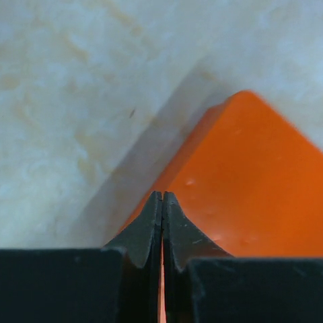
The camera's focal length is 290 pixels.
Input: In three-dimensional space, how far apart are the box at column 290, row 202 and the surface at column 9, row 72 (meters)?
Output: 0.26 metres
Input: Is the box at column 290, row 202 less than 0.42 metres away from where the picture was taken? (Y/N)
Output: Y
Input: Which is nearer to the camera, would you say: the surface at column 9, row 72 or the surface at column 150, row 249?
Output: the surface at column 150, row 249
